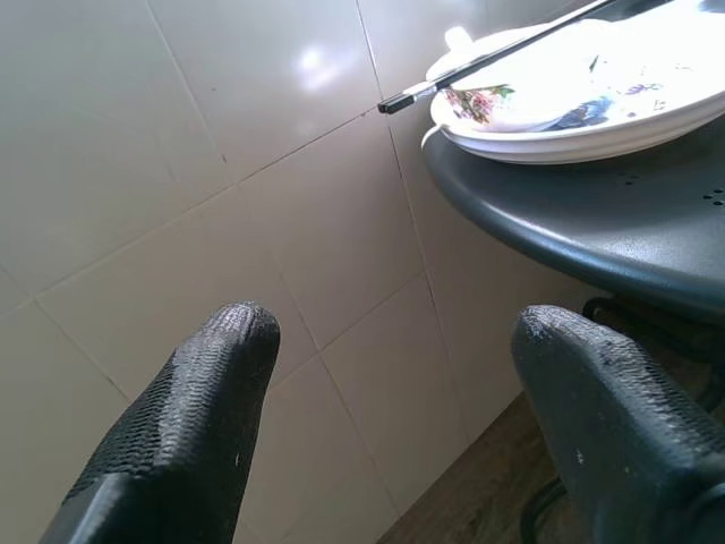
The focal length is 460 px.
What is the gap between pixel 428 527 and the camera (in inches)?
33.44

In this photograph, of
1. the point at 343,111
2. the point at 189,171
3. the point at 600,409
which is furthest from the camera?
the point at 343,111

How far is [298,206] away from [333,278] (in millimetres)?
111

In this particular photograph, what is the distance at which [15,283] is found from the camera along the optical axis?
380mm

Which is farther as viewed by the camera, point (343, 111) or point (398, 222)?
point (398, 222)

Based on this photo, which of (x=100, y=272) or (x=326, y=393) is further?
(x=326, y=393)

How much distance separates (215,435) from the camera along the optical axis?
66 millimetres

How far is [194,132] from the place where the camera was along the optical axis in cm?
42.0

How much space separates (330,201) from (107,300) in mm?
251

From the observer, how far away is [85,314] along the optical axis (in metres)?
0.42

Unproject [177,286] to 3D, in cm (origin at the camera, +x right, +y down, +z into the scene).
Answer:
(-19.0, 1.5, 46.2)

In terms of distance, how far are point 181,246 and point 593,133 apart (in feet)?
1.20

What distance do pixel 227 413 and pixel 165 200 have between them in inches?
15.85

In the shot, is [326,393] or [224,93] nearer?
[224,93]

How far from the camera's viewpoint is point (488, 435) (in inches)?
37.13

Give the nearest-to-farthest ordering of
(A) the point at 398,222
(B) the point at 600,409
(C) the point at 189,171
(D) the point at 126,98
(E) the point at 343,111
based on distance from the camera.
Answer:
(B) the point at 600,409, (D) the point at 126,98, (C) the point at 189,171, (E) the point at 343,111, (A) the point at 398,222

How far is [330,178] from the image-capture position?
52.5 cm

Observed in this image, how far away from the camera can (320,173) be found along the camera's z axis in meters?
0.52

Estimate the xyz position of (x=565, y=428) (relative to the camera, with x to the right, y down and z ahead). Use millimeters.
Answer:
(35, 28, 80)

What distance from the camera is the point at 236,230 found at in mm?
479

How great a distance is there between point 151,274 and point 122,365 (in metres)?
0.10

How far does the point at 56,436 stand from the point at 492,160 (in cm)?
47.7

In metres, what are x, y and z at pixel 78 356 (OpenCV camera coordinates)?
(-0.270, 0.080, 0.431)
